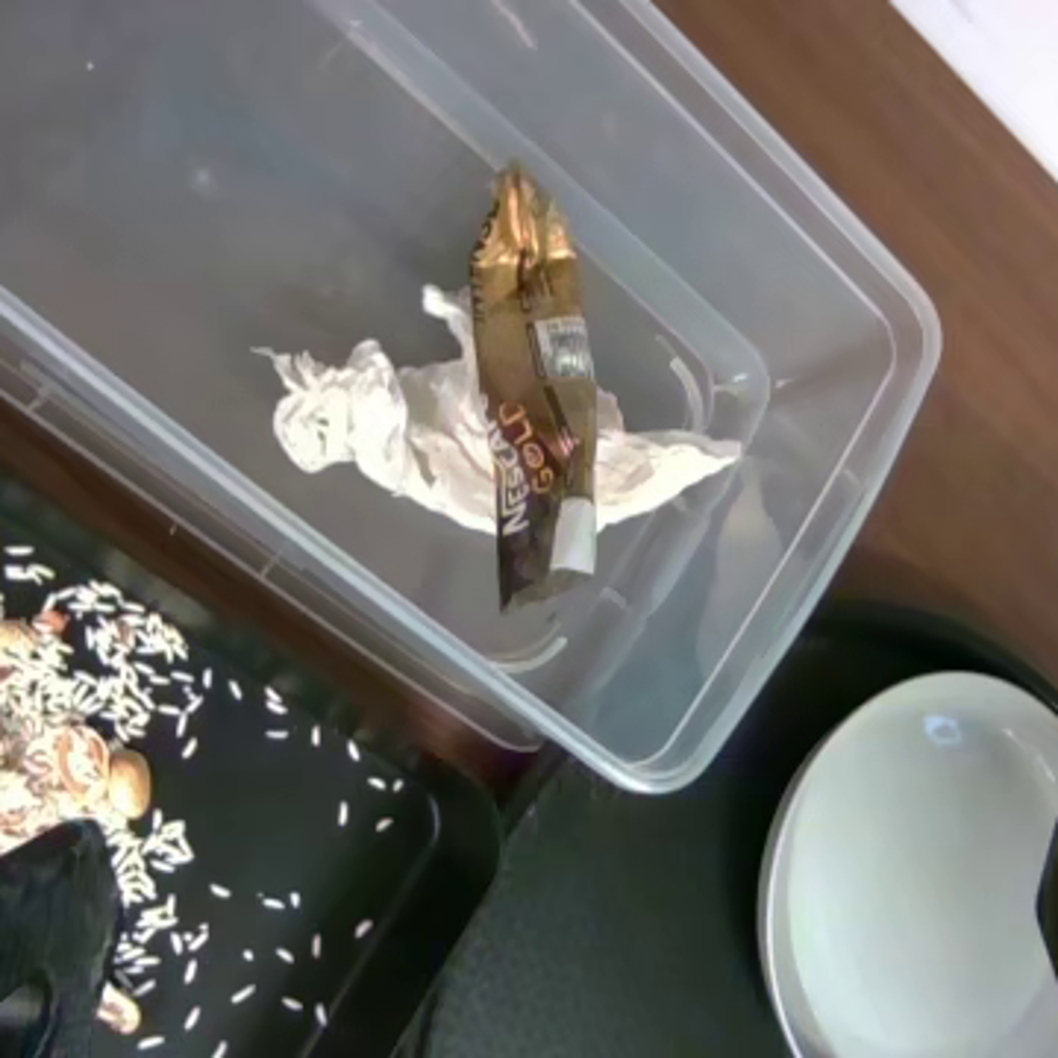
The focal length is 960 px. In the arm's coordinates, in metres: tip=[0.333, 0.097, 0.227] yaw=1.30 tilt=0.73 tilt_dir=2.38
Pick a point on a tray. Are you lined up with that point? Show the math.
Tray: pixel (339, 827)
Where the gripper would land if it went straight down: (301, 748)
Offset right in the picture: about 0.013 m
Offset up in the picture: about -0.025 m
Picture right, in the arm's axes = (cos(yaw), sin(yaw)) = (cos(1.30), sin(1.30)) = (0.267, 0.964)
Picture up, in the arm's axes = (-sin(yaw), cos(yaw)) = (-0.964, 0.267)
Move = offset right * picture right + offset up * picture up = 0.013 * (0.267, 0.964) + (-0.025) * (-0.964, 0.267) = (0.028, 0.006) m
Goal = tip + move = (0.333, 0.097) + (0.028, 0.006) = (0.361, 0.103) m
Distance to move = sqrt(0.028^2 + 0.006^2) = 0.029 m
Lined up (within 0.02 m)? 0.029 >= 0.02, so no
